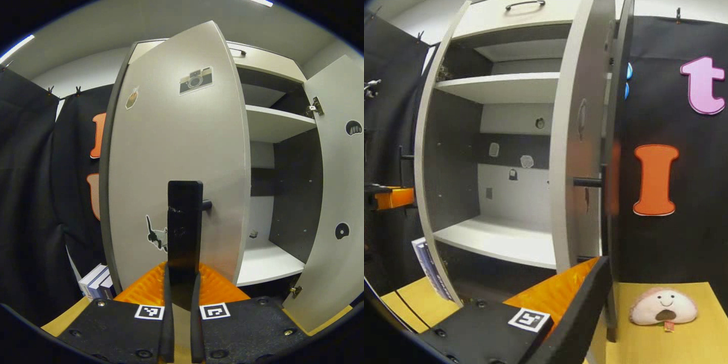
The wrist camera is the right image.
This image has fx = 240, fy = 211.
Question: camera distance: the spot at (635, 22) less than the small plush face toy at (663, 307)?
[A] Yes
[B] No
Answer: B

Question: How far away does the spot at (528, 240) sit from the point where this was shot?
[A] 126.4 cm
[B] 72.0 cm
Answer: B

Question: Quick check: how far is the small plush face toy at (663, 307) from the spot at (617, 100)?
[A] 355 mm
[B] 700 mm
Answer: B

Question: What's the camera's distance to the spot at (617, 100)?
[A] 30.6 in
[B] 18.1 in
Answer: B

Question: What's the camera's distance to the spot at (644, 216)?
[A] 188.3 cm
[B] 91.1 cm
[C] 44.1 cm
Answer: B

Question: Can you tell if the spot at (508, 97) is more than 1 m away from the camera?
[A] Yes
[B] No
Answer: B

